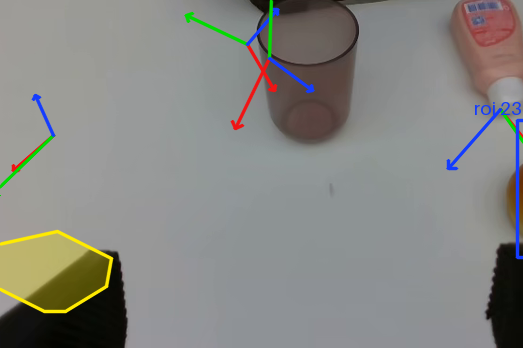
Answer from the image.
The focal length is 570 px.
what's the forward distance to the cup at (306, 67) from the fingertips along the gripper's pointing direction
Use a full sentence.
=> To be level with the cup at (306, 67), the gripper must still advance 241 mm.
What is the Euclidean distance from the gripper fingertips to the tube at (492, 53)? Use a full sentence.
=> Right now, the tube at (492, 53) is 363 mm from the gripper tips.
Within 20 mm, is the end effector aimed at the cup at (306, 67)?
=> no
